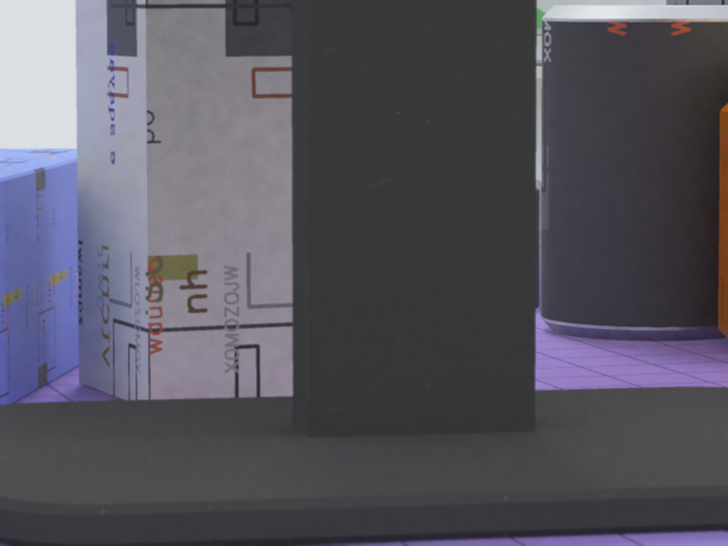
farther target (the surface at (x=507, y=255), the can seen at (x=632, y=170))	the can seen at (x=632, y=170)
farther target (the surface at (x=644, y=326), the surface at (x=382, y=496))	the surface at (x=644, y=326)
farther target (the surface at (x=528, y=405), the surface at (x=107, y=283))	the surface at (x=107, y=283)
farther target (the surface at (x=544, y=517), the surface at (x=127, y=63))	the surface at (x=127, y=63)
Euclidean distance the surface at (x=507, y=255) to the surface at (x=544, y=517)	4.1 inches
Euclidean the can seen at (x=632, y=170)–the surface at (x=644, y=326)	2.0 inches
